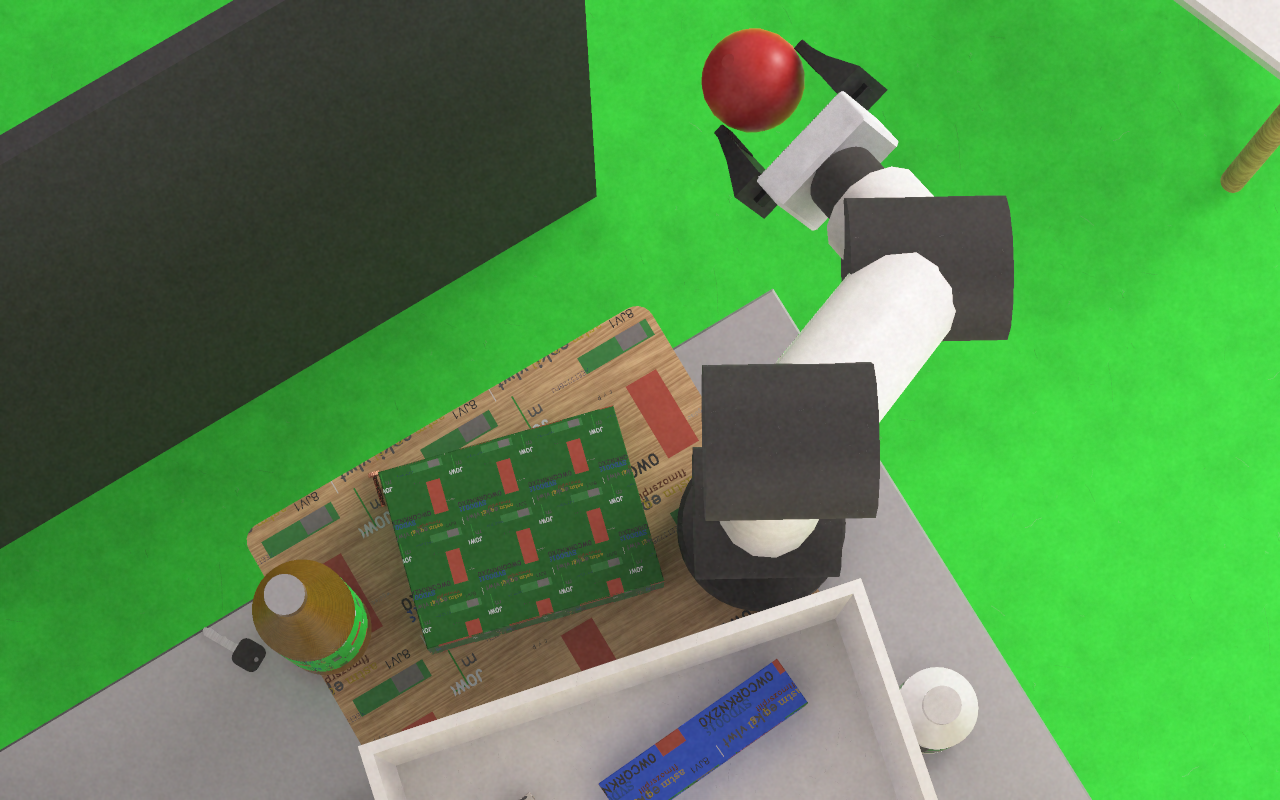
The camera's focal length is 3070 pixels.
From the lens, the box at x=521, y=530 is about 249 cm away.
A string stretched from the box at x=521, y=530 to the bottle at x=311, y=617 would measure 25 cm.
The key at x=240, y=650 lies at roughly 254 cm from the camera.
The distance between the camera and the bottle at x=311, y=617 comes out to 231 cm.
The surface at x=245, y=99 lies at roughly 246 cm from the camera.
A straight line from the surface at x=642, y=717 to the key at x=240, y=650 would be 34 cm long.
